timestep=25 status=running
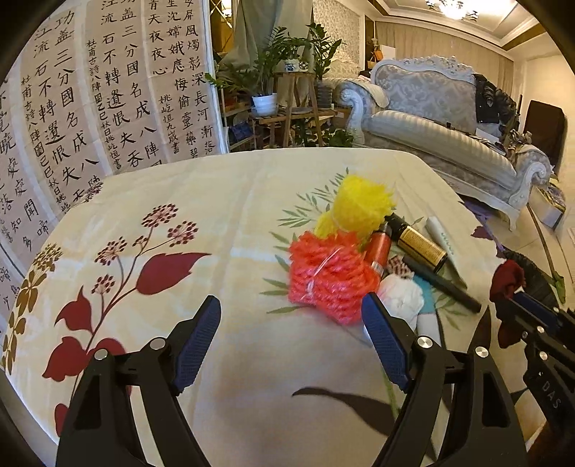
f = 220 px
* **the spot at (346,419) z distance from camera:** 10 cm
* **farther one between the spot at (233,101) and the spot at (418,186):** the spot at (233,101)
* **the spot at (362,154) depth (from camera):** 37 cm
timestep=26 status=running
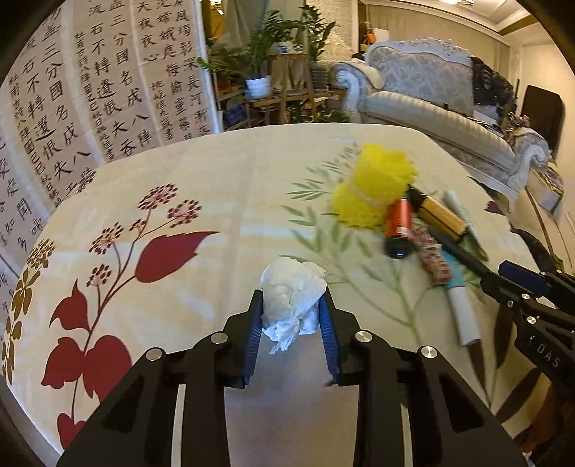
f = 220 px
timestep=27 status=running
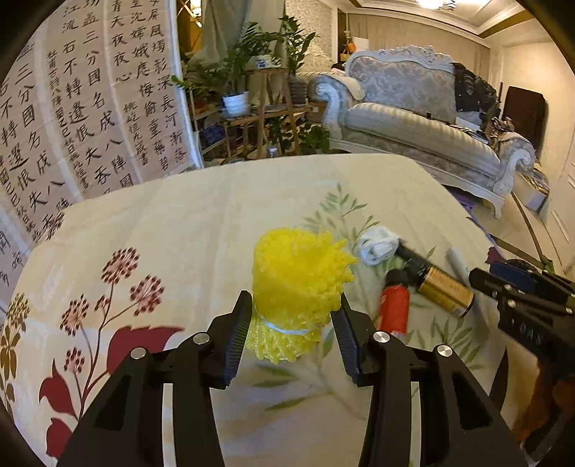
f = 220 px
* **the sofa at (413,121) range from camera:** 119 cm
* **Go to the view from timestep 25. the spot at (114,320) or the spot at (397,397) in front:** the spot at (397,397)
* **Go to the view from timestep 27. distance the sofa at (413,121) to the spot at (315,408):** 166 cm
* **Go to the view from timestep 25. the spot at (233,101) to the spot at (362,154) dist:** 127 cm
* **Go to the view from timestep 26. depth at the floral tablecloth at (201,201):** 22 cm
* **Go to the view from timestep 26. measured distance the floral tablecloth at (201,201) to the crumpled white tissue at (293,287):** 16 cm
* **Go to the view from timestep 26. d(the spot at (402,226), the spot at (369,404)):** 14 cm
